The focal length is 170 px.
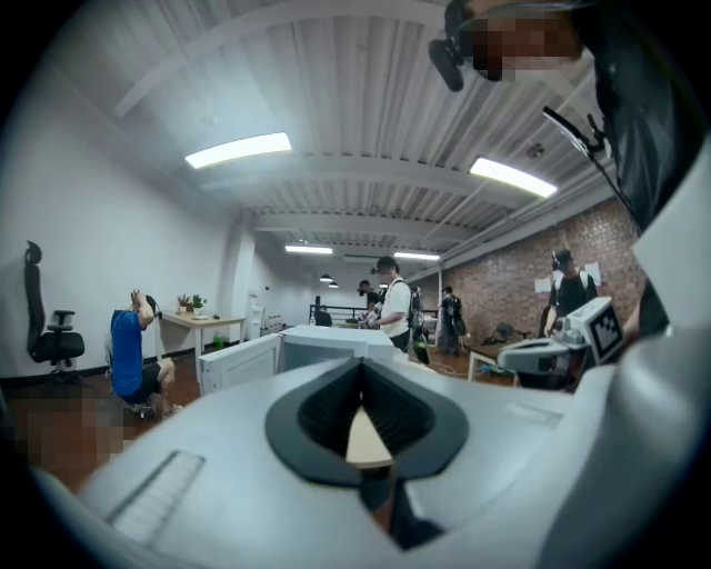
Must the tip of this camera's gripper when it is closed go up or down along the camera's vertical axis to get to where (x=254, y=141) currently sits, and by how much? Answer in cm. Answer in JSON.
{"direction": "up", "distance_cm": 117.1}

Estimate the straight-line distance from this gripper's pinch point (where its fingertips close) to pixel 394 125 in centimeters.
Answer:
208.2

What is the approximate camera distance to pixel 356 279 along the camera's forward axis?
548.1 cm

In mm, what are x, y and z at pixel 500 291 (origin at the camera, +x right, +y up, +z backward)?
(2842, -281, -2698)

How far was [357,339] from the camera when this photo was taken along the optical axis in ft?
1.97

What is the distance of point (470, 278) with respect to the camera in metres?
3.68

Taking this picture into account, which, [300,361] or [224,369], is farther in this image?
[300,361]

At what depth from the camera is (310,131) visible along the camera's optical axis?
4.840 feet

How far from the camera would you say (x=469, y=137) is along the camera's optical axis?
129.0cm

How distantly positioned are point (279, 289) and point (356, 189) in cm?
391.4

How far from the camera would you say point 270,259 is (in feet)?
14.65

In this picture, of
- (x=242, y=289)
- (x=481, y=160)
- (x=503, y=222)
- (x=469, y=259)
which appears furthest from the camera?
(x=469, y=259)

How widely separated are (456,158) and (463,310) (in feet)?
11.58

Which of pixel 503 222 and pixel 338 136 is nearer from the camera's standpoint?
pixel 338 136

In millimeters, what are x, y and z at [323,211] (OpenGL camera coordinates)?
(-653, 1342, -3253)

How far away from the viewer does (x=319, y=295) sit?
5233 mm

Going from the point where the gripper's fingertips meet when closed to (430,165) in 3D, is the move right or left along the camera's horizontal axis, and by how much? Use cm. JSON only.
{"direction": "right", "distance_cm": 95.2}

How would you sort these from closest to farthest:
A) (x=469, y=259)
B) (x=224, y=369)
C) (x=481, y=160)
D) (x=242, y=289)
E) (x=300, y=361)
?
(x=224, y=369), (x=300, y=361), (x=481, y=160), (x=242, y=289), (x=469, y=259)

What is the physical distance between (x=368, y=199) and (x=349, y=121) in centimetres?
145.5

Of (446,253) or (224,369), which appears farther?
(446,253)

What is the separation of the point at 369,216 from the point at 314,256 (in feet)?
8.72

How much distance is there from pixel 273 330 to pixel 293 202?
3.45 meters

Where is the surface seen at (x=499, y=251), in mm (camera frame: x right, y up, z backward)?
(2897, 522, -2766)

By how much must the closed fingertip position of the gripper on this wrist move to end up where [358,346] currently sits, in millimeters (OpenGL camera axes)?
(0, -192, -464)

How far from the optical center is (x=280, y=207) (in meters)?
3.06

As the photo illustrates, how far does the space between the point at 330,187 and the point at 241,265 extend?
7.683 ft

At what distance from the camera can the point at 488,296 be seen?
3035 mm
